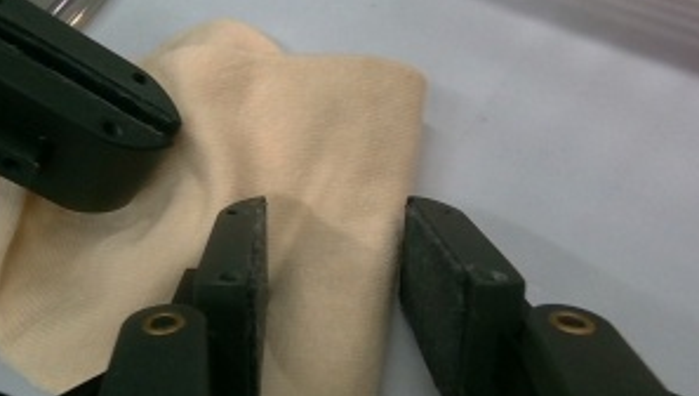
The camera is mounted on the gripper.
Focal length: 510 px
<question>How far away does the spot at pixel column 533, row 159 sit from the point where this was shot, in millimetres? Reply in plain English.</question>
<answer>From the lens, the spot at pixel column 533, row 159 is about 122 mm away.</answer>
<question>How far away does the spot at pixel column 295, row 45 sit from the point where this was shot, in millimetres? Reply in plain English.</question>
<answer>From the lens, the spot at pixel column 295, row 45 is about 148 mm away.</answer>
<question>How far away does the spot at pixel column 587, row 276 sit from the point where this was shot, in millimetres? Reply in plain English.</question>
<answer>From the lens, the spot at pixel column 587, row 276 is about 109 mm away.</answer>
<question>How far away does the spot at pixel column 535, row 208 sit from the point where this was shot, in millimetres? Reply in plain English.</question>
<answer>From the lens, the spot at pixel column 535, row 208 is about 117 mm away.</answer>
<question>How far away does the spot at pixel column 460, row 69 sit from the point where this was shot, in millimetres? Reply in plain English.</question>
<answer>From the lens, the spot at pixel column 460, row 69 is about 136 mm away.</answer>
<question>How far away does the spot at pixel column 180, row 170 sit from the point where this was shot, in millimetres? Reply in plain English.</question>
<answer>From the lens, the spot at pixel column 180, row 170 is about 102 mm away.</answer>
